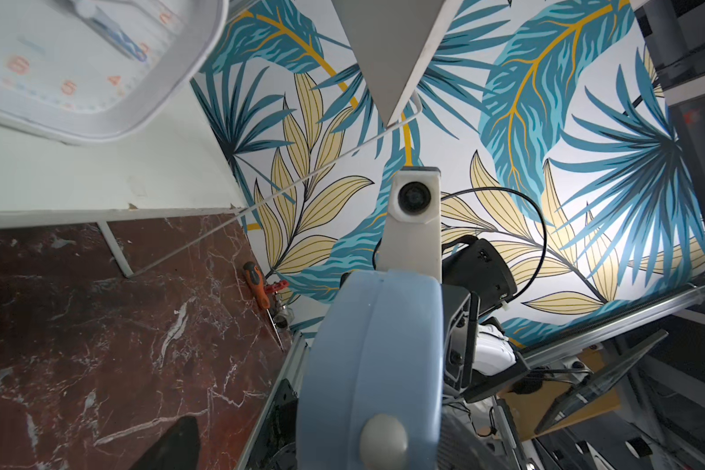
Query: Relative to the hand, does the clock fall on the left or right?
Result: left
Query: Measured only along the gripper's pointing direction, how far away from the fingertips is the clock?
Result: about 6.3 centimetres
